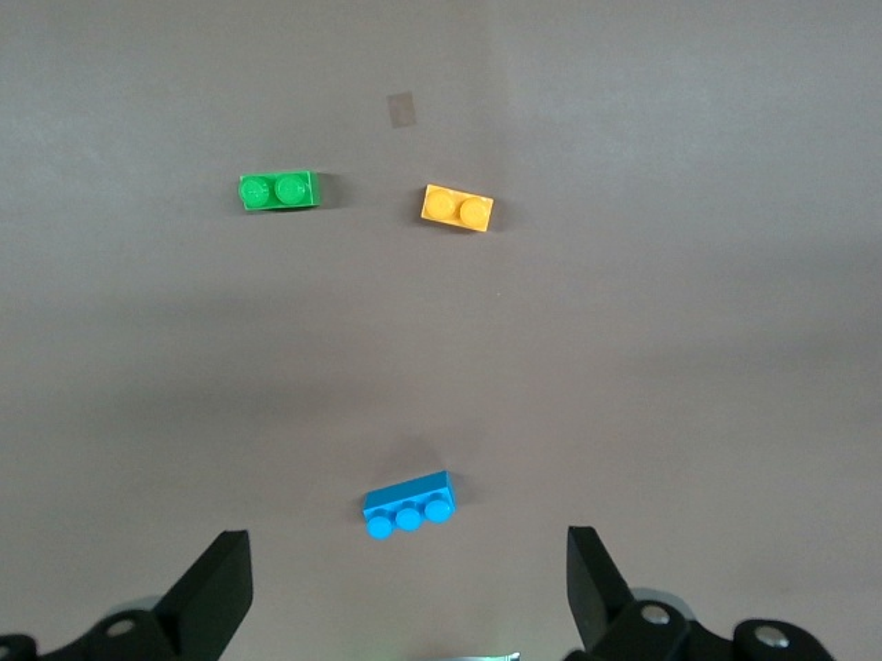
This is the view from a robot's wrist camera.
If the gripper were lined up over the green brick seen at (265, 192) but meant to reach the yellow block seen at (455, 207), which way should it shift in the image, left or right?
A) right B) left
A)
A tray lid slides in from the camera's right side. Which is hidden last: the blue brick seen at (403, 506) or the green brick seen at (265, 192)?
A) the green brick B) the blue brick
A)
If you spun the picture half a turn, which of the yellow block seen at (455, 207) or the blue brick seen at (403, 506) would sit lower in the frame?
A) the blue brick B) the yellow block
B)
